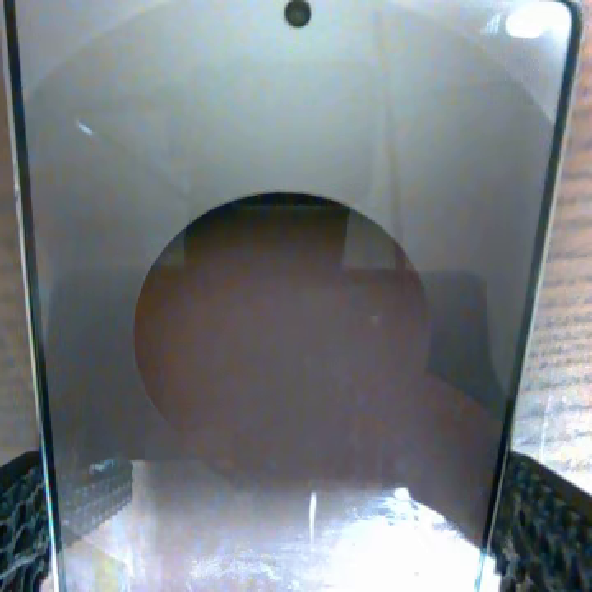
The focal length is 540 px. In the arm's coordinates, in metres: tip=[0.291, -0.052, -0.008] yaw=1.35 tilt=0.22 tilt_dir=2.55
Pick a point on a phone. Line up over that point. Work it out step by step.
Phone: at (288, 155)
Spot straight below the gripper: (273, 475)
Gap right in the image ~ 0.002 m
Gap up in the image ~ 0.057 m
Image right, in the arm's axes = (cos(yaw), sin(yaw)) = (cos(1.35), sin(1.35)) = (0.219, 0.976)
Image up, in the arm's axes = (-sin(yaw), cos(yaw)) = (-0.976, 0.219)
Move = gap right * image right + gap up * image up = 0.002 * (0.219, 0.976) + 0.057 * (-0.976, 0.219) = (-0.055, 0.014) m
Goal = tip + move = (0.291, -0.052) + (-0.055, 0.014) = (0.236, -0.038) m
Length of the move = sqrt((-0.055)**2 + 0.014**2) = 0.057 m
Lined up before moving (within 0.02 m)? 0.057 >= 0.02, so no
